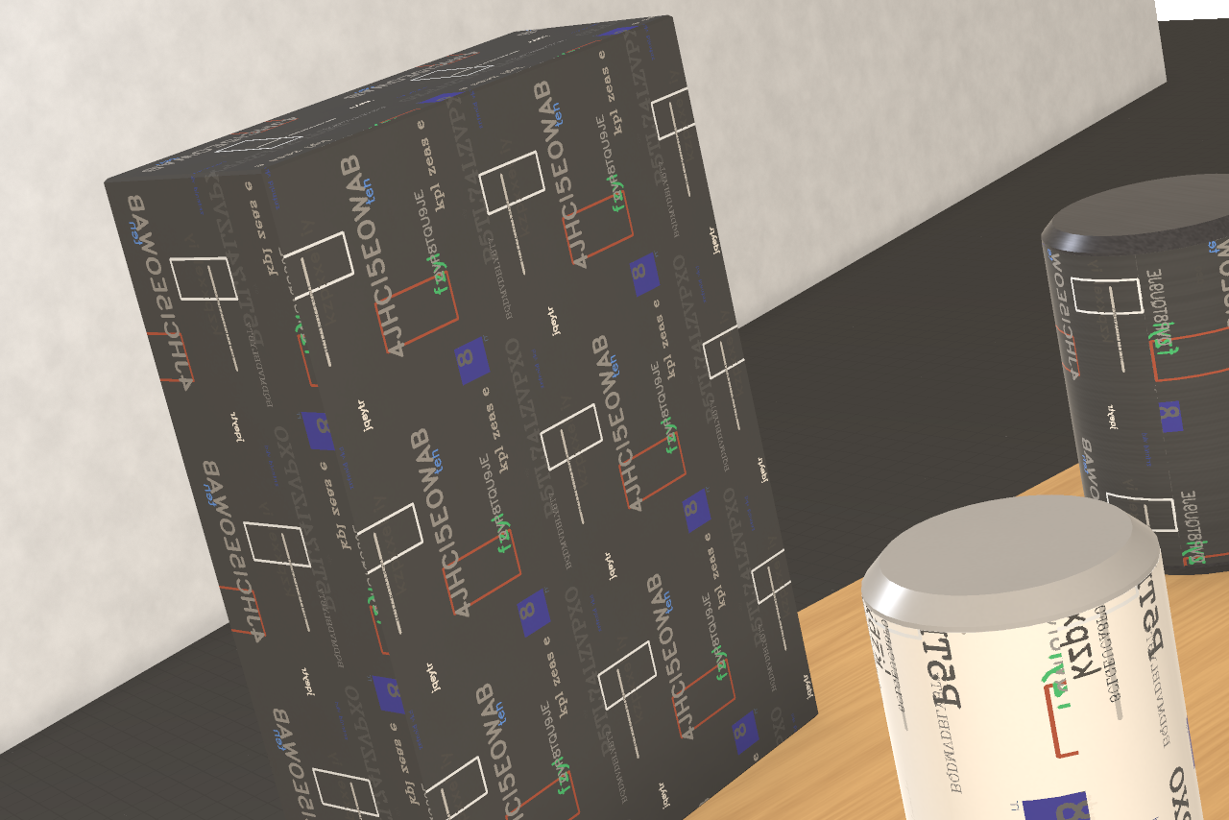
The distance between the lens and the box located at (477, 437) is 22.2 inches.
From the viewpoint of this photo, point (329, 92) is 137.7 inches away.
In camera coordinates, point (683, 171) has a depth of 24.4 inches.
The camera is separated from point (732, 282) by 168.5 inches.
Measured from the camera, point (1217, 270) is 26.6 inches away.
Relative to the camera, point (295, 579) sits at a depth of 22.0 inches.
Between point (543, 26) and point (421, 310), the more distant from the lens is point (543, 26).
